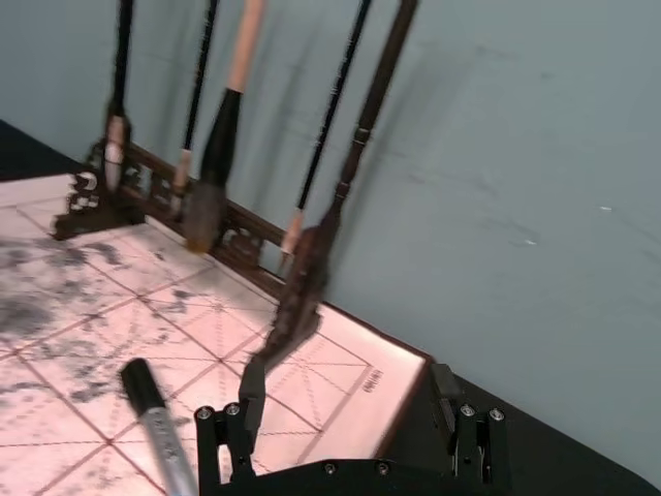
Input: Depth reading at point (443, 344)? A rough figure will do. Reply in plain English.
Output: Seen from the camera, point (443, 344) lies at a depth of 43 centimeters.
Input: How far from point (501, 251) is point (180, 464)? A rough figure will do. Reply in plain English.
Output: Going straight from point (180, 464) to point (501, 251) covers 31 centimeters.
Input: From the camera's point of view, is point (598, 311) or point (89, 83) farther away? Reply in plain English.
Output: For point (89, 83) versus point (598, 311), the deeper object is point (89, 83).
Input: I wonder if point (303, 138) is further away from the camera than point (180, 464).
Output: Yes.
Input: Find the distance between point (562, 157) and the camera. A rough figure will do. Reply in plain English.
Output: Point (562, 157) is at a depth of 34 centimeters.
Input: Tell me the distance from the viewpoint to point (501, 251). A rough figure will do. Reply in plain English.
Output: Seen from the camera, point (501, 251) lies at a depth of 38 centimeters.
Input: Say how far point (303, 138) is from point (89, 83). A rough figure will do. Reply in plain English.
Output: A string stretched from point (303, 138) to point (89, 83) would measure 33 centimeters.
Input: Give an estimate of the distance between point (562, 157) and point (598, 311). A rough figure will do. Reply in plain English.
Output: The actual distance between point (562, 157) and point (598, 311) is close to 14 centimeters.
